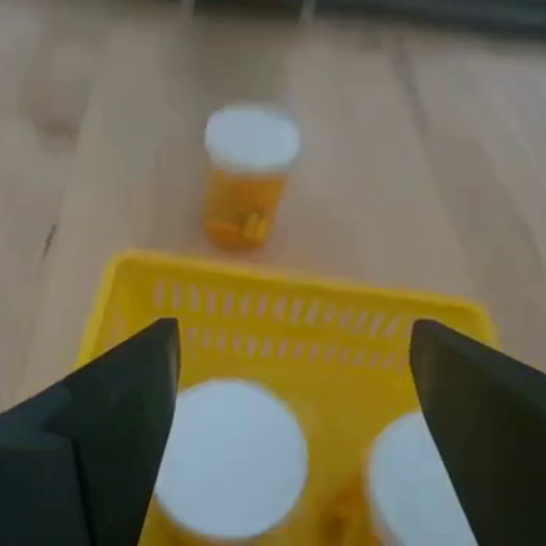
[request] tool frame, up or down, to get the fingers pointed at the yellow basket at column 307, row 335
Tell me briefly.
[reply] Go down.
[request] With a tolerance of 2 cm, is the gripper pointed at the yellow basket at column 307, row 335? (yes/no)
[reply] No
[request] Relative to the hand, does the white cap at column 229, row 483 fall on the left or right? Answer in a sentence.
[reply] The side of the gripper that the white cap at column 229, row 483 is on is the left.
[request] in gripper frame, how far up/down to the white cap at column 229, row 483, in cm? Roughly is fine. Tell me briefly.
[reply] Move the gripper 5 cm down.
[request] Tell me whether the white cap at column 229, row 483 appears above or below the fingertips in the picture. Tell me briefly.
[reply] In the picture, the white cap at column 229, row 483 is below the fingertips.
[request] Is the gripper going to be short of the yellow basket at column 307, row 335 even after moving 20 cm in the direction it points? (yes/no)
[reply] No
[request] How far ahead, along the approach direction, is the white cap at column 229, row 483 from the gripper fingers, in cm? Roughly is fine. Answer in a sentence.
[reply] The remaining forward travel before the fingers are even with the white cap at column 229, row 483 is 1 cm.
